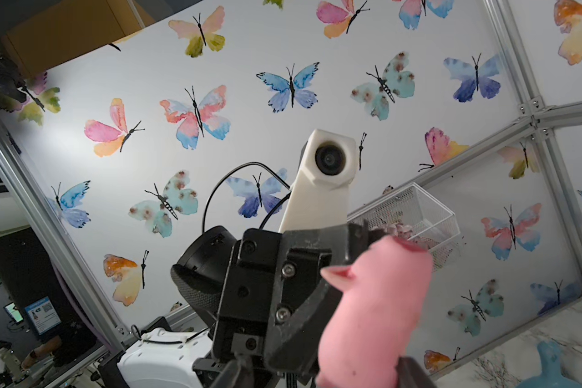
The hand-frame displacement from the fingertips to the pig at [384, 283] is 19mm right, 33mm up and 3mm forward.
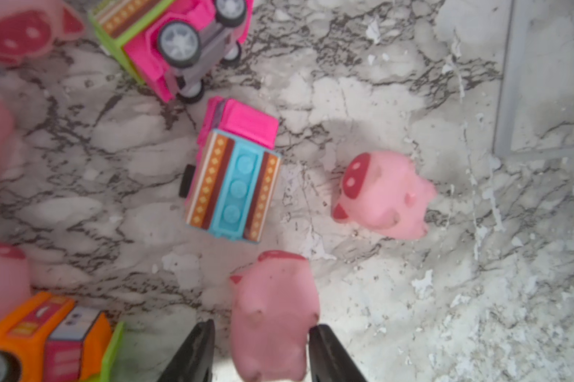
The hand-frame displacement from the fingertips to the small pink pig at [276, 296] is 6mm right, 19mm up and 0mm back.
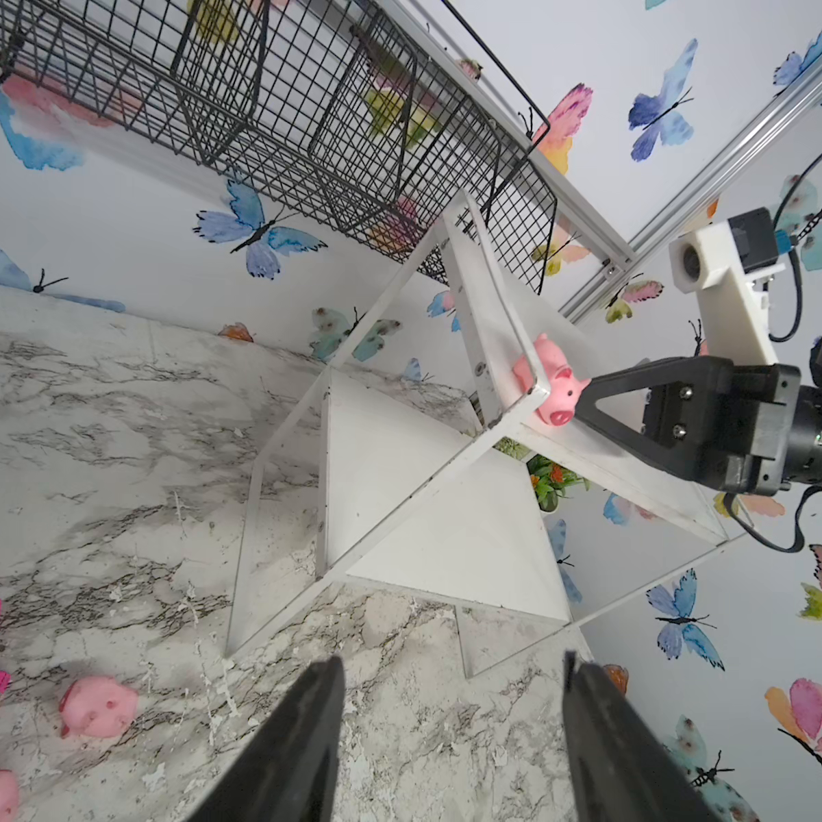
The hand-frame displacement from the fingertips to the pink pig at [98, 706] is 231mm left, 206mm down and 128mm forward.
